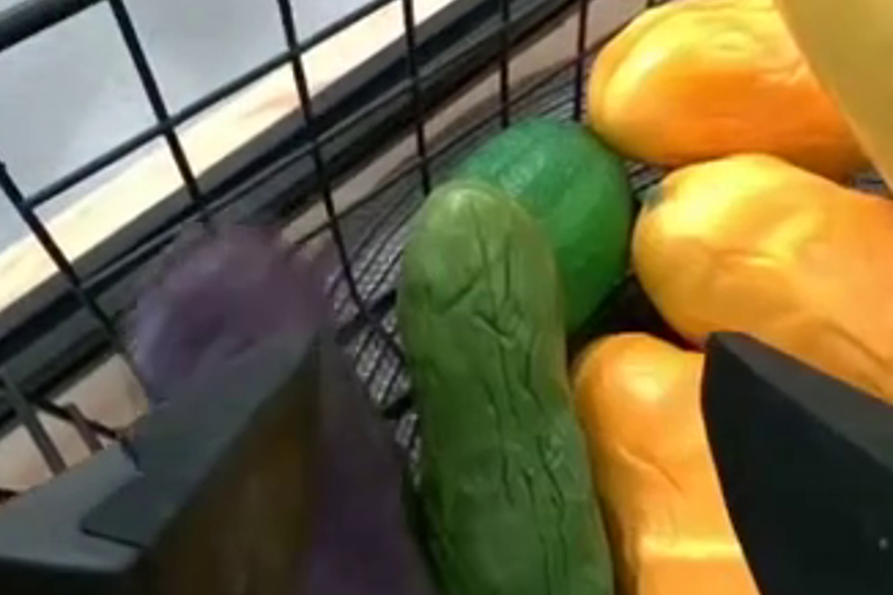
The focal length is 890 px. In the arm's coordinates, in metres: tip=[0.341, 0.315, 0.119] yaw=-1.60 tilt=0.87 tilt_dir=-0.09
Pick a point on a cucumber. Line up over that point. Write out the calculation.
Cucumber: pixel (499, 415)
Spot straight below the gripper: (477, 497)
Offset right in the image ≈ 0.005 m
Offset up in the image ≈ 0.014 m
Image right, in the arm's axes = (cos(yaw), sin(yaw)) = (cos(-1.60), sin(-1.60)) = (-0.029, -1.000)
Image up, in the arm's axes = (-sin(yaw), cos(yaw)) = (1.000, -0.029)
Move = offset right · image right + offset up · image up = 0.005 · (-0.029, -1.000) + 0.014 · (1.000, -0.029) = (0.014, -0.005) m
Target = tip + move = (0.341, 0.315) + (0.014, -0.005) = (0.355, 0.310) m
Length of the move = √(0.014² + (-0.005)²) = 0.015 m
Lined up to begin with (within 0.02 m)? 0.015 < 0.02, so yes
